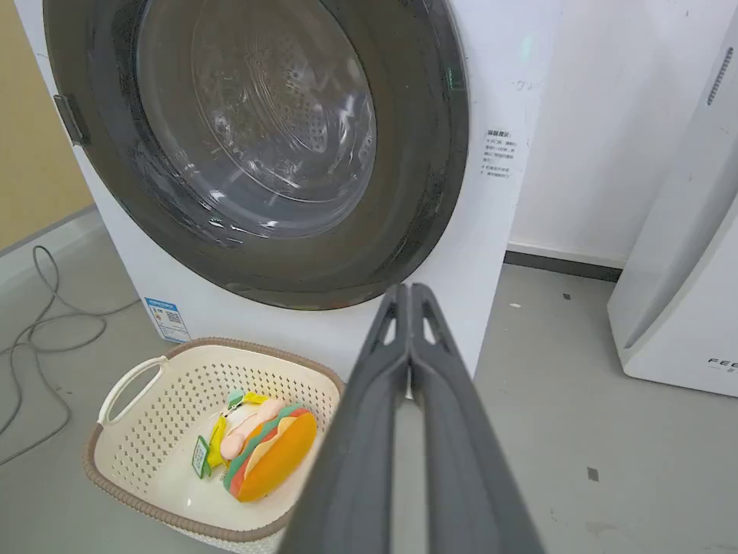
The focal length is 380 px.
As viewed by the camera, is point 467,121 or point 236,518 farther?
point 236,518

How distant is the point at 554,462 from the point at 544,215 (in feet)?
1.856

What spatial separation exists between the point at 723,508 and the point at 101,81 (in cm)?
102.1

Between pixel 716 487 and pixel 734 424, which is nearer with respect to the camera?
pixel 716 487

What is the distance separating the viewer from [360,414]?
0.223 feet

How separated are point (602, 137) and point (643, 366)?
0.479 m

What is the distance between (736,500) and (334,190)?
0.759 meters

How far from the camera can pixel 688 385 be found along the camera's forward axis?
655mm

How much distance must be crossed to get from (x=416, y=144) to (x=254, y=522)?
526 millimetres

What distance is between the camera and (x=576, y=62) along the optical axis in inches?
27.66

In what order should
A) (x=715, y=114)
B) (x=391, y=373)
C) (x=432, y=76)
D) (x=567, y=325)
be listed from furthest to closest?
(x=567, y=325), (x=715, y=114), (x=432, y=76), (x=391, y=373)

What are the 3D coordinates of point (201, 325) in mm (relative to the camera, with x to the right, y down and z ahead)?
(-303, 88, 710)

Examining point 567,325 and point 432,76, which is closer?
point 432,76

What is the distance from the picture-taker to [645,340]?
63.7 cm

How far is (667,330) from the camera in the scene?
0.597 meters

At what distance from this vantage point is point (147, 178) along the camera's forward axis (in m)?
0.511

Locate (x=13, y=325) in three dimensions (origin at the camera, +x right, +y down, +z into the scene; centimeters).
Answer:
(-79.2, 10.9, 88.0)

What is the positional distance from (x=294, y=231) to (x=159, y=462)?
408 millimetres

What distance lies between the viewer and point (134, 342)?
0.827 meters

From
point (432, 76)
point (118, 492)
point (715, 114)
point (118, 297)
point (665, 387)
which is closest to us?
point (432, 76)

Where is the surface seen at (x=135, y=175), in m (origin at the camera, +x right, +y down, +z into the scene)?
(-0.301, -0.132, 0.508)

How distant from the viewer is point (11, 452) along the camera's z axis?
63.7 cm

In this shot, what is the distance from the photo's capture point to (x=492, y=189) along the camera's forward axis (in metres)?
0.388
